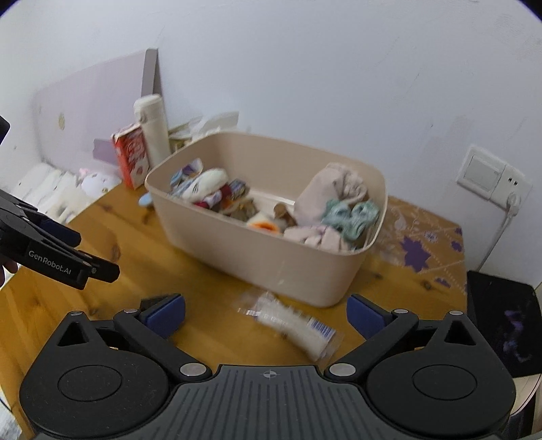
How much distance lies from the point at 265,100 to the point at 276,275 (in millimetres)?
425

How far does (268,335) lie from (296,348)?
0.118 feet

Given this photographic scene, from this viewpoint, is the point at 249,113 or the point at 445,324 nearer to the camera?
the point at 445,324

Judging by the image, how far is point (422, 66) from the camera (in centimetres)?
30.7

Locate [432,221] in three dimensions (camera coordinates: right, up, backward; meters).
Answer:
(0.321, 0.039, -0.418)

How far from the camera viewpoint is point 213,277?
33.5 centimetres

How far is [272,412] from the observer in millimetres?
45

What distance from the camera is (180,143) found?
0.54 m

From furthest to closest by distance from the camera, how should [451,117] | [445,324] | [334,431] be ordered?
[451,117] > [445,324] > [334,431]

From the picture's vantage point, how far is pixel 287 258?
243 mm

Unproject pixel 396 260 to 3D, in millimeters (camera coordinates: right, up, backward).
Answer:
(200, -28, -356)

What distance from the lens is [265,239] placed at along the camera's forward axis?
23.1 cm

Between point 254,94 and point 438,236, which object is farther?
point 254,94

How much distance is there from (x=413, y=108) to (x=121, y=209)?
0.59 m

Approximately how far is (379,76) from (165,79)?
547 mm

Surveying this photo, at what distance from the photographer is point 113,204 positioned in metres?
0.47

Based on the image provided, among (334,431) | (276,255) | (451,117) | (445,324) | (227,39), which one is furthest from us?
(227,39)

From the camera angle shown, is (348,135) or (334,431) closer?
(334,431)

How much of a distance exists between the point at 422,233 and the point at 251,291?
0.32m

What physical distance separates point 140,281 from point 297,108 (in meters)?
0.44

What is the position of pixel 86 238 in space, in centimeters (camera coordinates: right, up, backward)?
(-33.8, 0.6, -39.4)

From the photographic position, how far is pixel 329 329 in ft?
0.90

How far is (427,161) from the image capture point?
1.336ft
